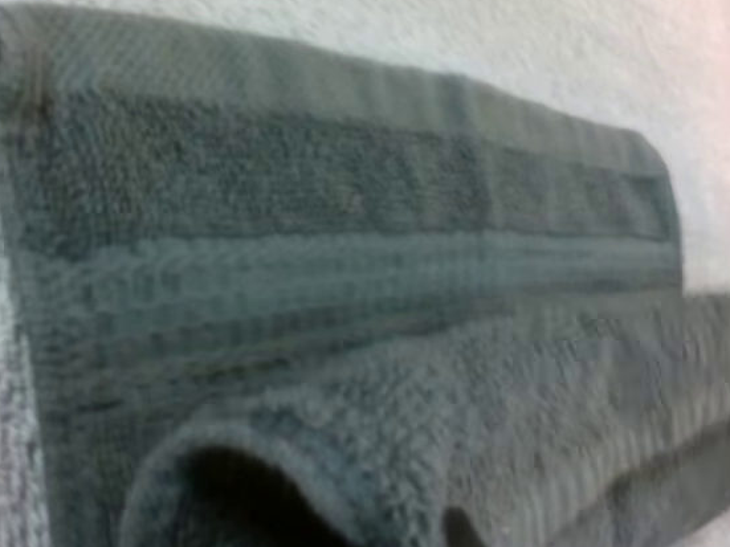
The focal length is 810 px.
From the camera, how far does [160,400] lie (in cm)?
10.7

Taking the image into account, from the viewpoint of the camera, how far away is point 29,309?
0.100 meters

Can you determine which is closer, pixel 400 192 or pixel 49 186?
pixel 49 186

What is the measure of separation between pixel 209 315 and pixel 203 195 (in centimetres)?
1.9

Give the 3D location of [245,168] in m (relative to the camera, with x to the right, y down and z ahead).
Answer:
(-0.019, -0.017, 0.128)

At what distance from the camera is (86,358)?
0.103 metres

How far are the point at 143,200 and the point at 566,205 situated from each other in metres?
0.121

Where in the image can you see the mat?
(516, 27)

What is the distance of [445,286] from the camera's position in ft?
0.517

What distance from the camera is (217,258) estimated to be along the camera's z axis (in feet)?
0.395

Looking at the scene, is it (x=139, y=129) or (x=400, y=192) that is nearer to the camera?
(x=139, y=129)

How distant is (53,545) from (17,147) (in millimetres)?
49

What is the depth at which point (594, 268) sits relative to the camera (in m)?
0.211

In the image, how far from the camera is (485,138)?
18.0 centimetres

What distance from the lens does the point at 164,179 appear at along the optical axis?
0.385 feet

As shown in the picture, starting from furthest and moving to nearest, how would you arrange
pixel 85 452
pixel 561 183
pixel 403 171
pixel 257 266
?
pixel 561 183 > pixel 403 171 > pixel 257 266 > pixel 85 452

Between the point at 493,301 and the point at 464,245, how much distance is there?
0.014 metres

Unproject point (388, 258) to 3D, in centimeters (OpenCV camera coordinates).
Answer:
(0.4, -0.3, 14.7)
